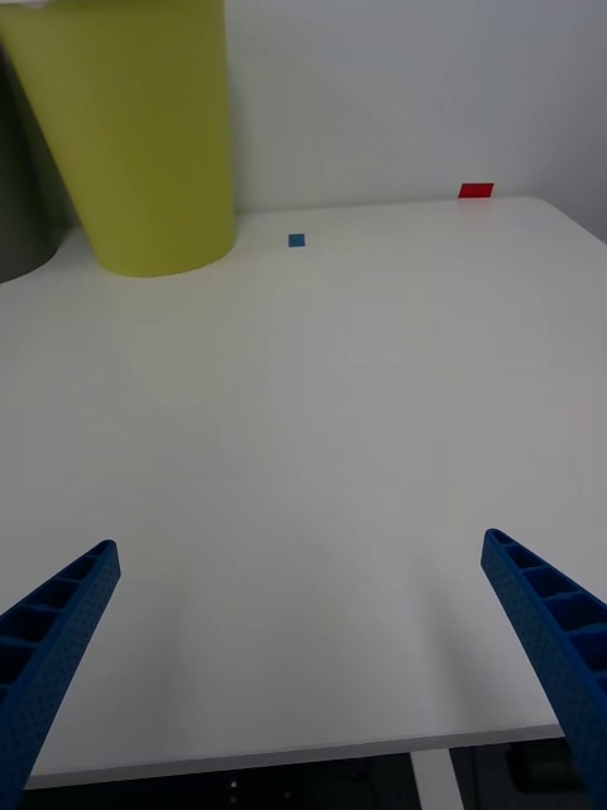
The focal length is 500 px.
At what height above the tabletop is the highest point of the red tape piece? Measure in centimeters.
2.4 cm
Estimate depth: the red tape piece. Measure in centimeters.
58.6 cm
